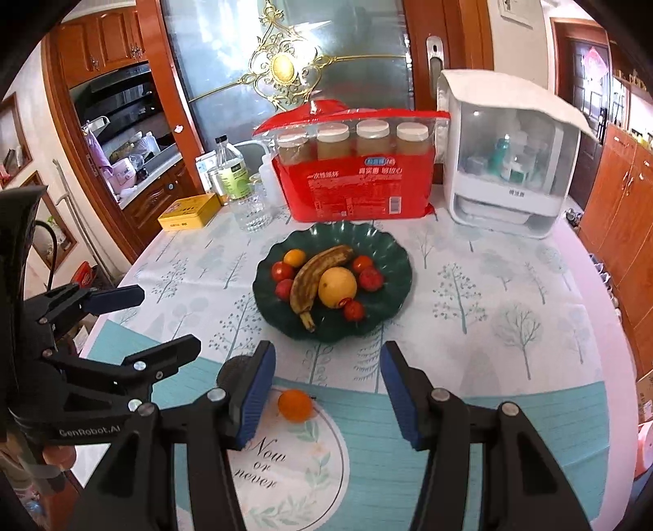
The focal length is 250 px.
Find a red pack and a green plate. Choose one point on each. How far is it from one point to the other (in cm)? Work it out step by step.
Red pack: at (343, 163), depth ≈ 38.0 cm
Green plate: at (391, 259), depth ≈ 38.1 cm
Difference in the image plane ≈ 17.7 cm
Depth difference = 38.1 - 38.0 = 0.1 cm
Total distance = √(difference in the image plane² + depth difference²) = √(17.7² + 0.1²) = 17.7 cm
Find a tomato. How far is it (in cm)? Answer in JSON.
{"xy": [282, 271], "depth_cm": 37.9}
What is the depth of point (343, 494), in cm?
19.1
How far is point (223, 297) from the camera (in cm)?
40.4
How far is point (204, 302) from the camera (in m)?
0.404
